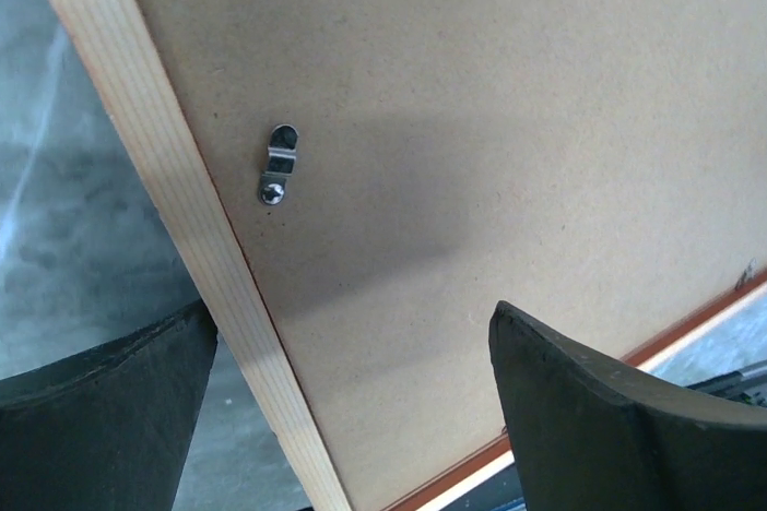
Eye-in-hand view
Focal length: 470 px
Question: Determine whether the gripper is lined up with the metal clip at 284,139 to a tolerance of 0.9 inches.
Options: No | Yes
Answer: No

